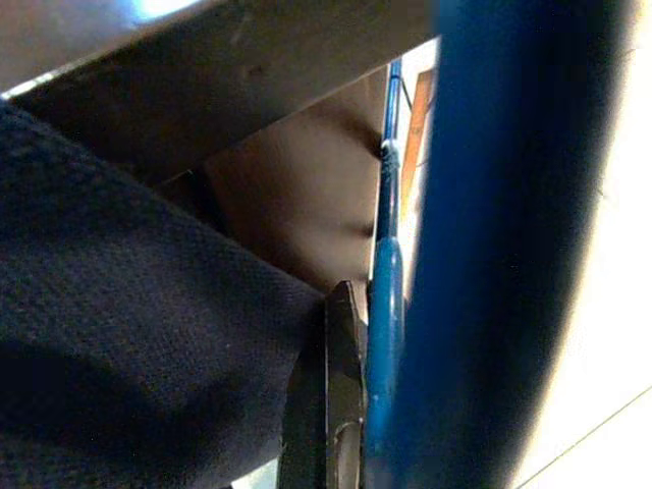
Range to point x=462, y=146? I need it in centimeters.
6.2 cm

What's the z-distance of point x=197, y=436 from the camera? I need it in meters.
0.076 m

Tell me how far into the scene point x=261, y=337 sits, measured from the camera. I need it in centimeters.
8.1 cm

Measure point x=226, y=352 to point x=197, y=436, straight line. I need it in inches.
0.7 in

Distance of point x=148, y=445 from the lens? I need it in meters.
0.069 m

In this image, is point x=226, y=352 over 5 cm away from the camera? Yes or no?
yes

